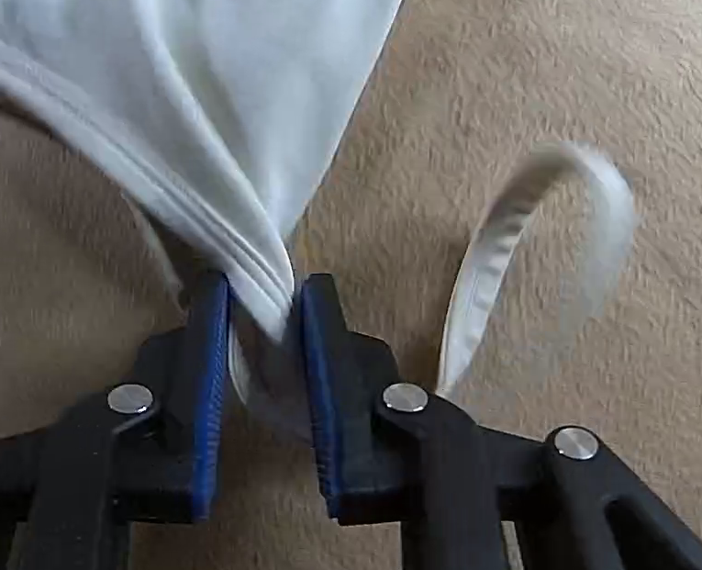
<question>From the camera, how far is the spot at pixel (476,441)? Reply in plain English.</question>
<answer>The depth of the spot at pixel (476,441) is 3.2 in.</answer>
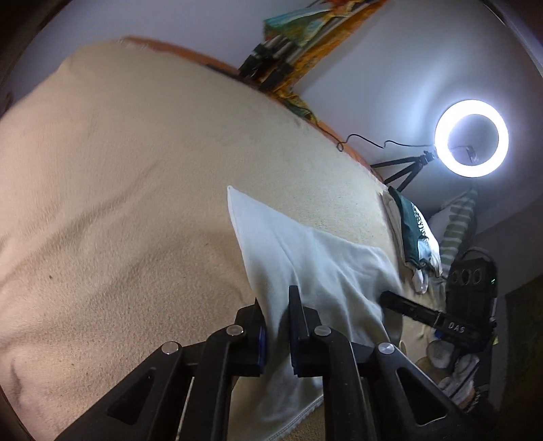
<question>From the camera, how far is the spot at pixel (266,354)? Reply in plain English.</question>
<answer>The depth of the spot at pixel (266,354) is 2.9 in.</answer>
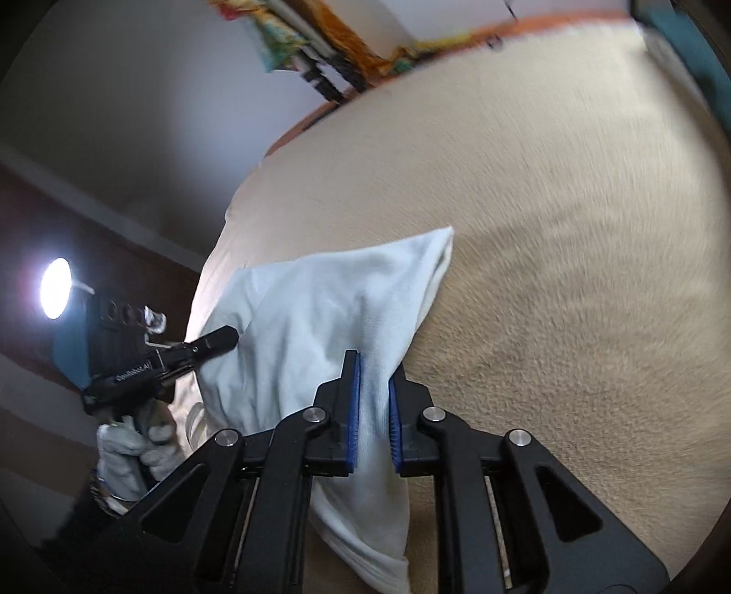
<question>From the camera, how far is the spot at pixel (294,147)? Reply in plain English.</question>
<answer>The depth of the spot at pixel (294,147) is 16.2 in.</answer>
